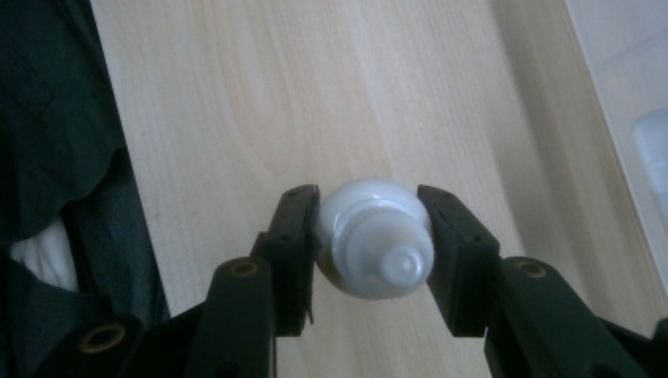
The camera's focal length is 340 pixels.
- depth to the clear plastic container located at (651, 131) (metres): 0.10
